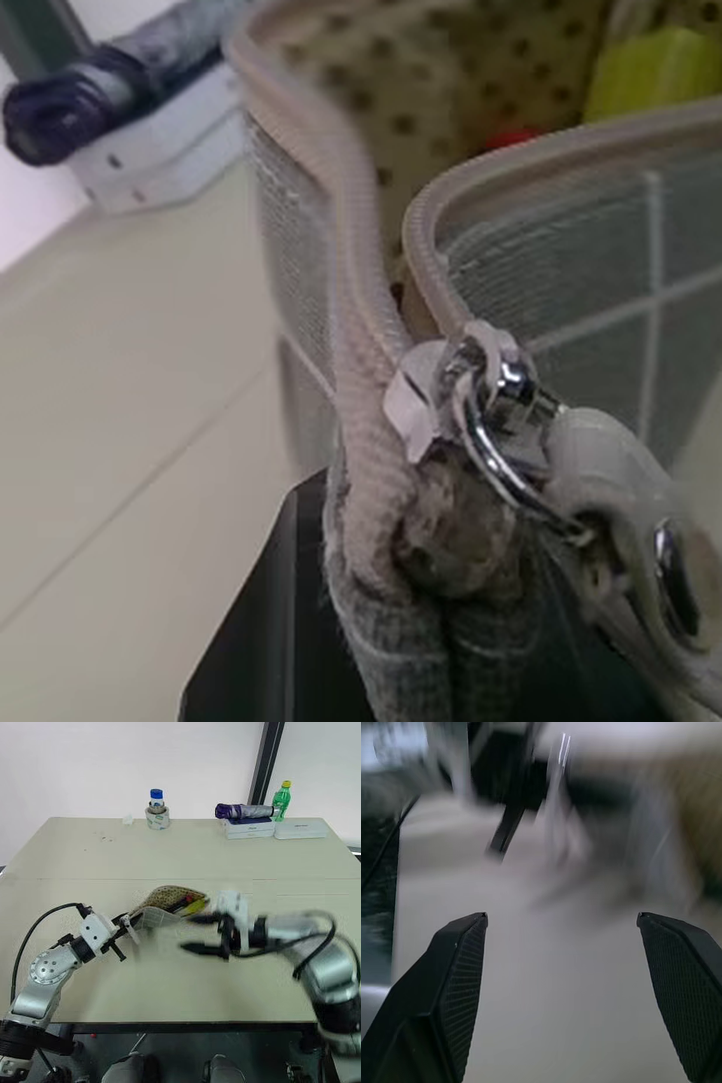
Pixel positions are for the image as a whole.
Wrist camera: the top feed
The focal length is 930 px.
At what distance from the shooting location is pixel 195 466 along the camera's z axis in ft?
0.97

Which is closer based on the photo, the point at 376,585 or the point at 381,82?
the point at 376,585

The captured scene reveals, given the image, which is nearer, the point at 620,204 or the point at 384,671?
the point at 384,671

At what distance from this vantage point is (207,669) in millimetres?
66

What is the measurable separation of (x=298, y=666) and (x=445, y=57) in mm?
137

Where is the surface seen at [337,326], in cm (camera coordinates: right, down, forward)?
(-0.2, -0.3, 8.0)

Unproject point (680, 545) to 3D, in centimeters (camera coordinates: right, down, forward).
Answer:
(2.2, 1.3, 6.5)

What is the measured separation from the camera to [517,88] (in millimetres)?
183

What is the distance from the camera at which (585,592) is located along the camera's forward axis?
0.07m

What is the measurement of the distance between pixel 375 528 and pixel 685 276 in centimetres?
9.7

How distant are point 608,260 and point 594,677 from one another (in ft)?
0.24

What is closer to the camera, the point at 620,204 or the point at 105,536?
the point at 620,204

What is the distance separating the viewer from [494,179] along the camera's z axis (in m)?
0.11

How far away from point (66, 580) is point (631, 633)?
23.8 cm

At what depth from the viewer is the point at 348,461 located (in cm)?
6.5

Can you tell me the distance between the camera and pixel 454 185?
108mm

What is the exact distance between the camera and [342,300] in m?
0.08
